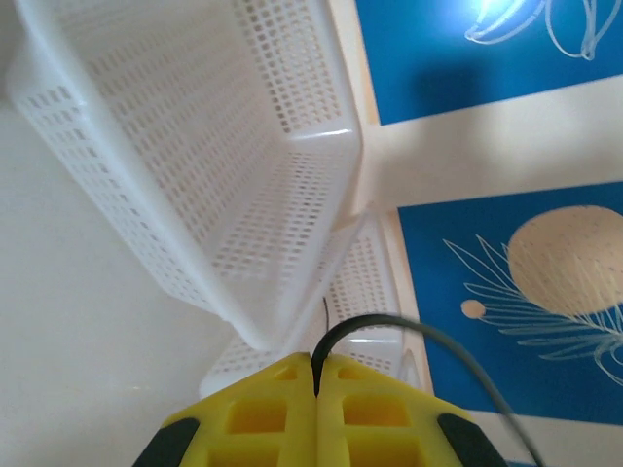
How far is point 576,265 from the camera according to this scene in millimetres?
521

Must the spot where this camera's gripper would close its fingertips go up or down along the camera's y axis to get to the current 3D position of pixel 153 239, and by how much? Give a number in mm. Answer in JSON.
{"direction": "up", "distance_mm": 31}

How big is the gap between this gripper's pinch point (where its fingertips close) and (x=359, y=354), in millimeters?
537

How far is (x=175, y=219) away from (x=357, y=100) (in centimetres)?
39.2

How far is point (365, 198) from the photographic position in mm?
590

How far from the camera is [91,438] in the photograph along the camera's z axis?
0.256 metres

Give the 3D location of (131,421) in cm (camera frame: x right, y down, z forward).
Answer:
(-13.5, 14.2, 28.5)

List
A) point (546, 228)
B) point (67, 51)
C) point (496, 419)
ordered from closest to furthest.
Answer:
point (67, 51) → point (546, 228) → point (496, 419)

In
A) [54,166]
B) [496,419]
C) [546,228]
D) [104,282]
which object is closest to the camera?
[54,166]

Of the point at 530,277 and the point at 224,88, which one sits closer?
the point at 224,88

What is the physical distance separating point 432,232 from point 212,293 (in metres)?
0.425

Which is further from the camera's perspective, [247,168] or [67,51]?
[247,168]

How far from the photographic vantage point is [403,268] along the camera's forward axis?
2.034 feet

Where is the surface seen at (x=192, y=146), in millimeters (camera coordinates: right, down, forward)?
(-114, -82, 362)

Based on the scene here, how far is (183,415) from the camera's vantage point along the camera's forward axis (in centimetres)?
6.6

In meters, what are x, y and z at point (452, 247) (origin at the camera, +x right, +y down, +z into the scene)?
(0.211, 0.022, 0.575)

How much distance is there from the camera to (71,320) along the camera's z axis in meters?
0.252

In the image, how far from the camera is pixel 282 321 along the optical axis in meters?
0.297

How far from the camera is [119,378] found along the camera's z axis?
27.9 centimetres

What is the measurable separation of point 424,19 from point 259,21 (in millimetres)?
198

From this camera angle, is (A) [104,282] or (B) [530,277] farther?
(B) [530,277]

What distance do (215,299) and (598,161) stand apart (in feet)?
1.581

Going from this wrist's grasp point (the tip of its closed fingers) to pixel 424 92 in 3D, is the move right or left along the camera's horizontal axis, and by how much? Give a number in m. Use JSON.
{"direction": "right", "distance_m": 0.145}

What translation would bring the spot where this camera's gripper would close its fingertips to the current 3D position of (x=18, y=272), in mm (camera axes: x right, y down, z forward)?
(-177, -11, 133)

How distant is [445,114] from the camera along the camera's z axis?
497mm

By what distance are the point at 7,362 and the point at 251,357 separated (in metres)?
0.166

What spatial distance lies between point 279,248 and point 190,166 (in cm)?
11.3
